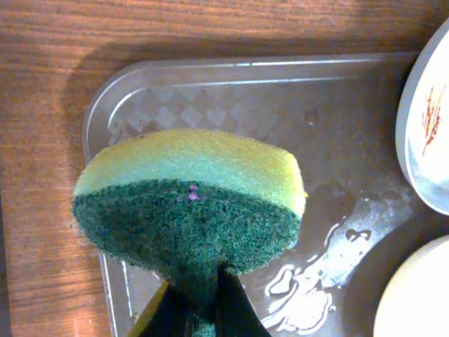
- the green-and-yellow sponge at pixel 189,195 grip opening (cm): 5.0
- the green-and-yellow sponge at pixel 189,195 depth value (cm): 6.5
